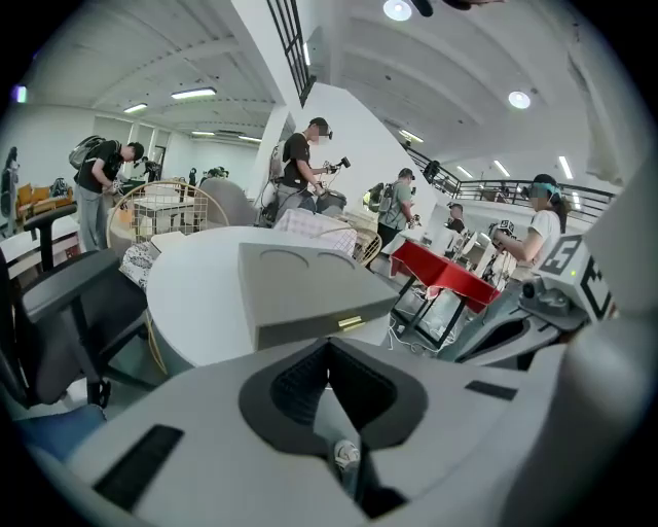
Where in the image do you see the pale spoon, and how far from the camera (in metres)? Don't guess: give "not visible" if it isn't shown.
not visible
